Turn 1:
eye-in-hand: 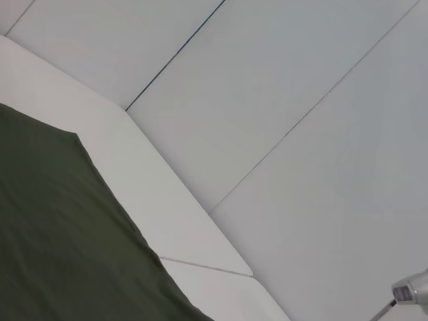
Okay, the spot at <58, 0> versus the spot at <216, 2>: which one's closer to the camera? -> the spot at <58, 0>
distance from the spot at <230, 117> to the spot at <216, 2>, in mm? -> about 305 mm
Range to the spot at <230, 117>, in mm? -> about 1140 mm
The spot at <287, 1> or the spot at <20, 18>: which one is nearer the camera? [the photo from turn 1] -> the spot at <20, 18>
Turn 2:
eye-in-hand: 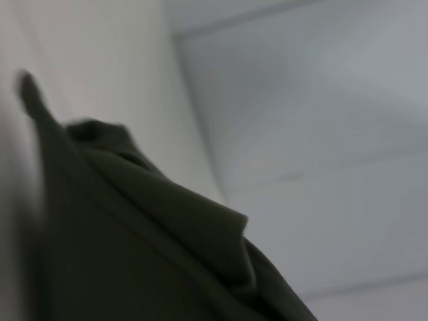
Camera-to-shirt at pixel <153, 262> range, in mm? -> about 238 mm
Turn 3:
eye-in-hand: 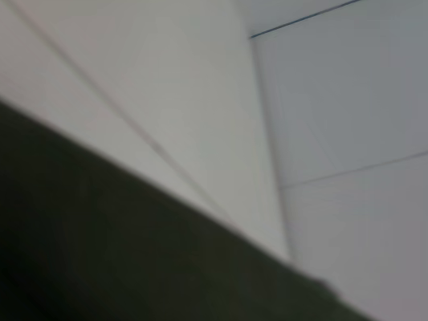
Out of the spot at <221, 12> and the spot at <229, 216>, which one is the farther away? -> the spot at <221, 12>
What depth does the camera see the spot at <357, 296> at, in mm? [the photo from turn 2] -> about 1235 mm
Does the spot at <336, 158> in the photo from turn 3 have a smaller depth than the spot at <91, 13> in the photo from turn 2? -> no
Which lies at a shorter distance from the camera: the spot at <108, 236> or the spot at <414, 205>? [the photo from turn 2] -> the spot at <108, 236>
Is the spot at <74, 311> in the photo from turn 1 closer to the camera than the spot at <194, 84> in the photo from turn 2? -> yes
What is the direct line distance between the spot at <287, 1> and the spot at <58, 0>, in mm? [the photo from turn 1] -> about 510 mm
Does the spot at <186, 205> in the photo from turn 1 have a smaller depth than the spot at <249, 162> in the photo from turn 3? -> no
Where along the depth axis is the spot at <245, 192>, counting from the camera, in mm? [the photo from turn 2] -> about 1121 mm
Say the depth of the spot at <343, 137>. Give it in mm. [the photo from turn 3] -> about 914 mm
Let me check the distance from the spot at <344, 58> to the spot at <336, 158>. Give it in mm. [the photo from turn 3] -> about 219 mm
